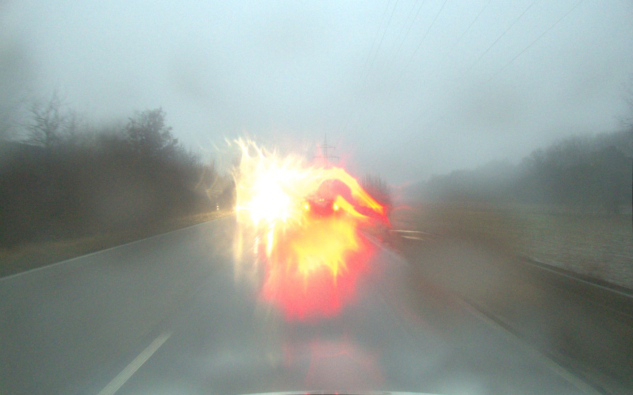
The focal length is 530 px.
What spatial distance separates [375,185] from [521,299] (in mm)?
35491

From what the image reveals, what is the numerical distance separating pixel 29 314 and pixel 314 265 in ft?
45.1

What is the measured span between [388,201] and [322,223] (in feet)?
79.6

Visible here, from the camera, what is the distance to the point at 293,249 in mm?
19949

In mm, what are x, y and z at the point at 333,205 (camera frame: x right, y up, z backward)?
(448, -391, -20057)

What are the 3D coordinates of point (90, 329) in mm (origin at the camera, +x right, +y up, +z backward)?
(-2647, -1469, -6083)

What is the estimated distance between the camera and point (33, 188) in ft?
65.9

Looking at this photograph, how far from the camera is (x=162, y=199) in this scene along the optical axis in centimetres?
3691

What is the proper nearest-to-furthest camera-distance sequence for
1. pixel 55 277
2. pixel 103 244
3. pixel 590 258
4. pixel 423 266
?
pixel 590 258 < pixel 55 277 < pixel 423 266 < pixel 103 244

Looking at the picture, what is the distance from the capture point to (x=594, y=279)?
6175mm

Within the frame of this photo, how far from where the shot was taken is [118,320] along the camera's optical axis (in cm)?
656

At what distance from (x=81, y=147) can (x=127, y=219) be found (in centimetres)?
484

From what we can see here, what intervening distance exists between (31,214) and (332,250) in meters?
10.9

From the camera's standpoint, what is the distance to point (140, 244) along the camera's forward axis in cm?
1714

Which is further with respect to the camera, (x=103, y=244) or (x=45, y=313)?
(x=103, y=244)

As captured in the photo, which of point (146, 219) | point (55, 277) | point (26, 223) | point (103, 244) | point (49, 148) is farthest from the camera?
point (146, 219)

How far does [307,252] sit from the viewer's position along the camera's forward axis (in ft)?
65.5

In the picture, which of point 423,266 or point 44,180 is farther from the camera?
point 44,180

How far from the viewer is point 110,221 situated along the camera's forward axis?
2665 cm

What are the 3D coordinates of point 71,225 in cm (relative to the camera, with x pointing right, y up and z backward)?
(-1052, -126, -2241)

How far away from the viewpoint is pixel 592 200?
6.19 meters

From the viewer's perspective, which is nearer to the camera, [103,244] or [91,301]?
[91,301]

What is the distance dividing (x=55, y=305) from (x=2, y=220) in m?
11.3
